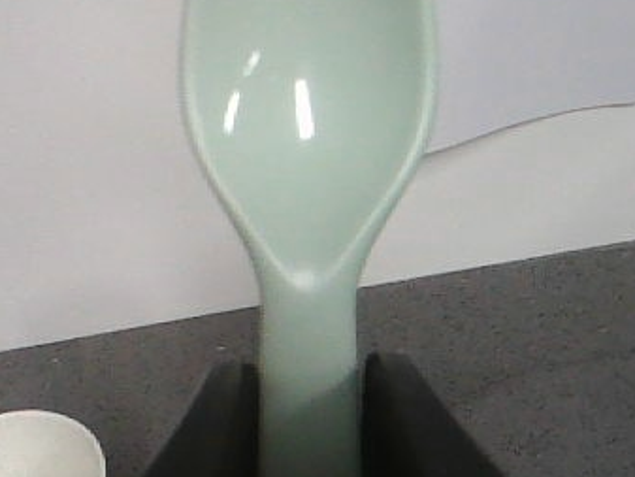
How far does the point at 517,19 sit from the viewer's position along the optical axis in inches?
20.93

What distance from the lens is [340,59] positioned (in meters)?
0.130

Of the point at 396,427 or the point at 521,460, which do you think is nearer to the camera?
the point at 396,427

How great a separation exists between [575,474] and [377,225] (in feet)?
1.430

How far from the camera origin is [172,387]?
598 millimetres

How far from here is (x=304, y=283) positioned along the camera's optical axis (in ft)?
0.374

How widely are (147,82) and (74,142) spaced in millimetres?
60

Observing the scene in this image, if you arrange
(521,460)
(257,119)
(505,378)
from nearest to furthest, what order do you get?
(257,119) < (521,460) < (505,378)

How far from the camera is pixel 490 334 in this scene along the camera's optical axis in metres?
0.605

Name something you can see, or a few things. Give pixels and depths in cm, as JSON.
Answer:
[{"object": "mint-green spoon", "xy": [309, 97], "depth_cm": 12.8}]

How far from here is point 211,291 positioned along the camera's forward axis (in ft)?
2.097

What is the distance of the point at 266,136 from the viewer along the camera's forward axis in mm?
124

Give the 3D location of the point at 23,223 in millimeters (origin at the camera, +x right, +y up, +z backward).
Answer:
(-185, 10, -584)

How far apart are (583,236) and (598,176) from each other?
0.050m

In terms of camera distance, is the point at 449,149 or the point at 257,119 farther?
the point at 449,149

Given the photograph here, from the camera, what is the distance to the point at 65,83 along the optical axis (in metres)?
0.530

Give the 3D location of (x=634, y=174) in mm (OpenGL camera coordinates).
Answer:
(212, 43, -629)
